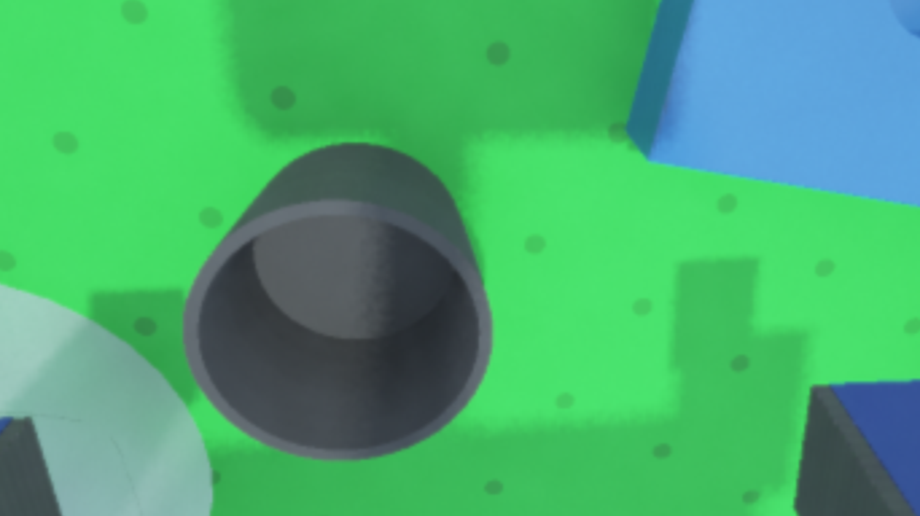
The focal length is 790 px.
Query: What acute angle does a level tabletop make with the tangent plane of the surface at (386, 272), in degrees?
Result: 0°
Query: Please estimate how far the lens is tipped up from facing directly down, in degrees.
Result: 28°
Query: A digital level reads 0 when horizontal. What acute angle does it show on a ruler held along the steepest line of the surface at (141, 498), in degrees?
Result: 90°
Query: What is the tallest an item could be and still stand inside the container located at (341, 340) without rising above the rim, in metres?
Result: 0.026 metres
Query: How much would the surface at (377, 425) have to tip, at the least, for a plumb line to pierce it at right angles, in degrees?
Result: 86°
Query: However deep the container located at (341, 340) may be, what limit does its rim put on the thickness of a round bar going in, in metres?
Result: 0.038 metres
